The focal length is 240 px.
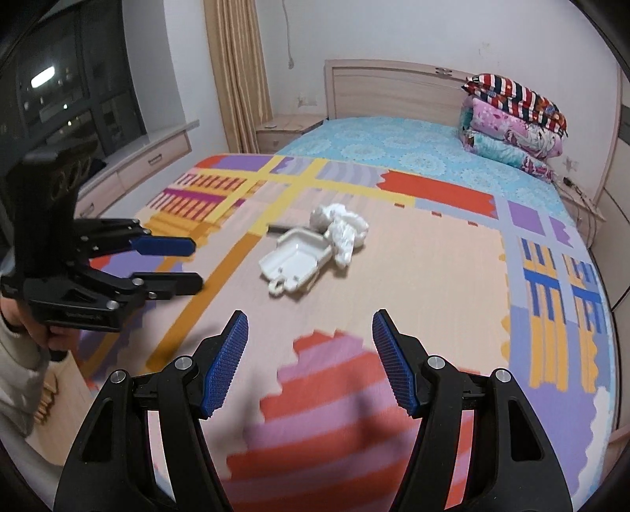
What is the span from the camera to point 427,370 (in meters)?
0.070

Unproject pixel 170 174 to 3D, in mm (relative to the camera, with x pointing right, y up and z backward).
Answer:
(-965, 556, -1346)

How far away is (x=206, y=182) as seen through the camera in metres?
0.409

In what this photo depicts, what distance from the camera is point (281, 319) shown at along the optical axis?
20.6cm

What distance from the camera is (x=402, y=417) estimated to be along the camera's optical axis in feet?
0.448

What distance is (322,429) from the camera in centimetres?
13.9

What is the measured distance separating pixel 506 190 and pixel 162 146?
1923 millimetres

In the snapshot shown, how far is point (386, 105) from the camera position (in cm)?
149.7

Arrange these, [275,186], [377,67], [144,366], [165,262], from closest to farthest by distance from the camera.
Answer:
[144,366] < [165,262] < [275,186] < [377,67]

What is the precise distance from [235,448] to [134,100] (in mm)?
2413

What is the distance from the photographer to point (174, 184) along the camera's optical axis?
0.433m

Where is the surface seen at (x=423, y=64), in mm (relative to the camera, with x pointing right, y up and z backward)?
(745, 1311, -1128)

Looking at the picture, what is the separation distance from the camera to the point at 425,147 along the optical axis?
109.1 cm

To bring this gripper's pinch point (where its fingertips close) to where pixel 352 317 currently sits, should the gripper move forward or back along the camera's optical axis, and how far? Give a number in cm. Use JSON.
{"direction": "forward", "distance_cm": 7.1}

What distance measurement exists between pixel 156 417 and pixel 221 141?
190.5 cm

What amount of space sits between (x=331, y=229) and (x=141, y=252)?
0.177 meters

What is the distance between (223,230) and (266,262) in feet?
0.358

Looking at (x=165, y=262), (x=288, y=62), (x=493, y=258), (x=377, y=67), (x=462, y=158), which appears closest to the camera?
(x=493, y=258)

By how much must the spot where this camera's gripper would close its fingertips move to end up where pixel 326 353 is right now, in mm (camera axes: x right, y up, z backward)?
(9, -39, -52)

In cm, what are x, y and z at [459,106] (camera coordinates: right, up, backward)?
(102.4, 106.3, -123.7)

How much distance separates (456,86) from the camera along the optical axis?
1.131 metres

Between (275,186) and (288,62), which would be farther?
(288,62)

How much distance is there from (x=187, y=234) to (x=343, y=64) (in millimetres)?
1830

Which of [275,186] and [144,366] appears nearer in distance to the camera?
[144,366]

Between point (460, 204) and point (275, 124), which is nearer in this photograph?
point (460, 204)

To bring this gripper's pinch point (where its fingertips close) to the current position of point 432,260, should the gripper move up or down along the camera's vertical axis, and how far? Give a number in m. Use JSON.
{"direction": "up", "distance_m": 0.033}

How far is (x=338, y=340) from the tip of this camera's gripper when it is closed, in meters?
0.069
